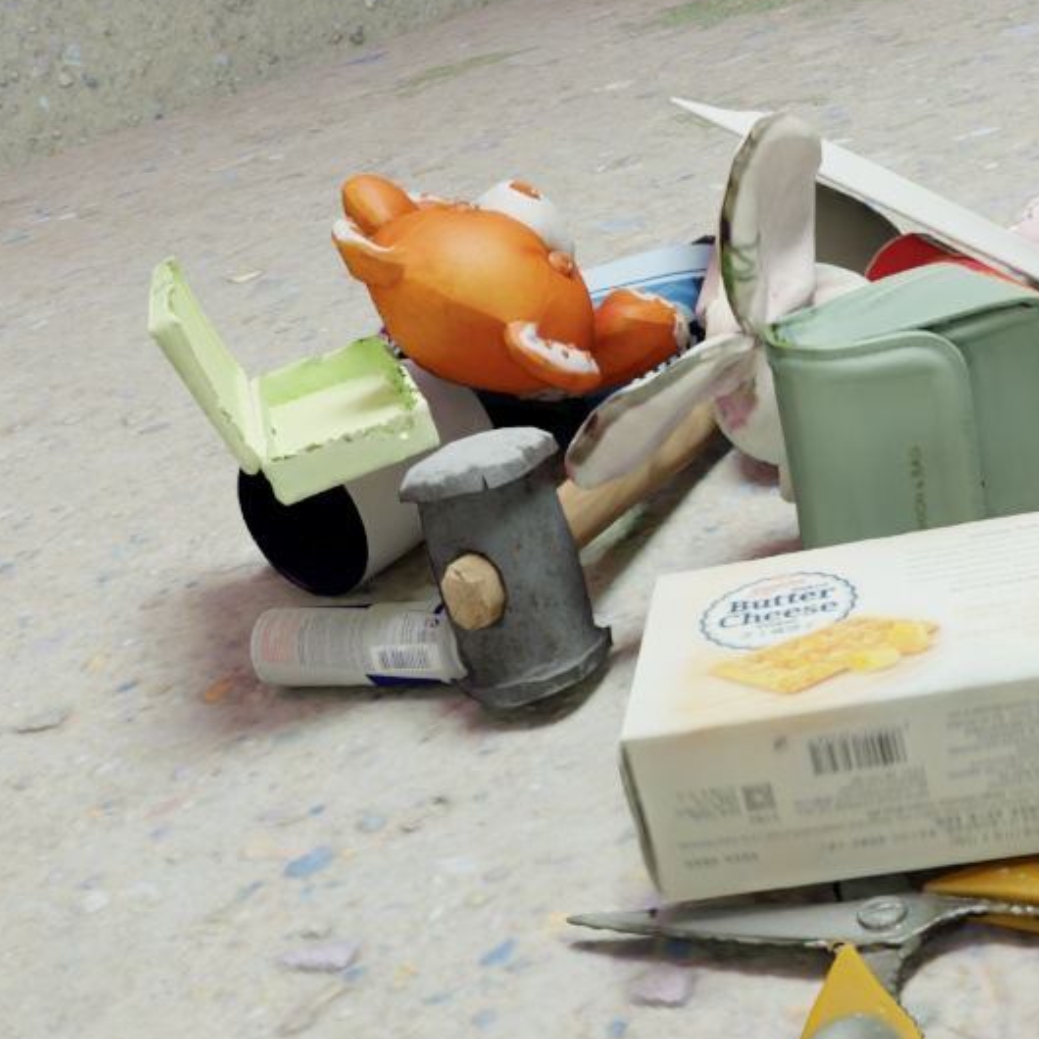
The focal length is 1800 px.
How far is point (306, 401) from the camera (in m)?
0.709
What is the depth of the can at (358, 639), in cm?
72.1
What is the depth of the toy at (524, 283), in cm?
80.1
